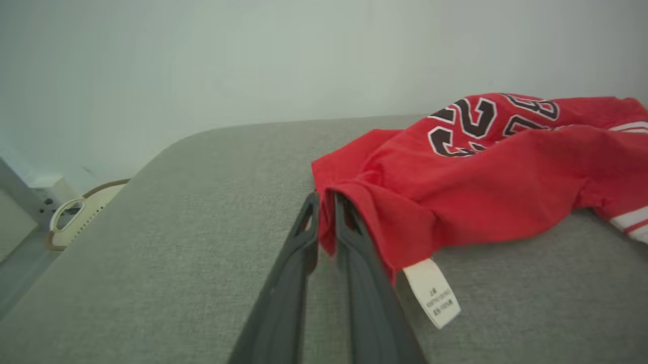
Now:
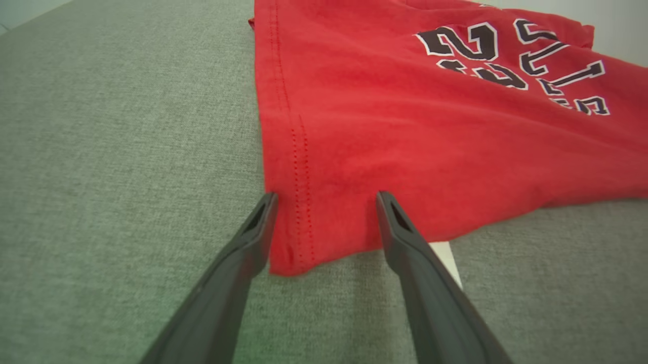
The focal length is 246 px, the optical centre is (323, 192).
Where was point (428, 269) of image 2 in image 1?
on the gripper
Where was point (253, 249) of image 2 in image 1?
on the gripper
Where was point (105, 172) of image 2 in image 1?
out of view
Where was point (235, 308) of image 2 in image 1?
on the gripper
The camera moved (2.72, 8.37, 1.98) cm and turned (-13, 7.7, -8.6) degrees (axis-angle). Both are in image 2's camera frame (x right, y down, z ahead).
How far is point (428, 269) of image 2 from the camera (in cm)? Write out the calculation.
Same point in image 1: it moves with the camera, so can't triangulate
Estimated depth ≈ 7.0 cm
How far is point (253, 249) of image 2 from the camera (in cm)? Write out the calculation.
Same point in image 1: it moves with the camera, so can't triangulate
Estimated depth ≈ 8.1 cm
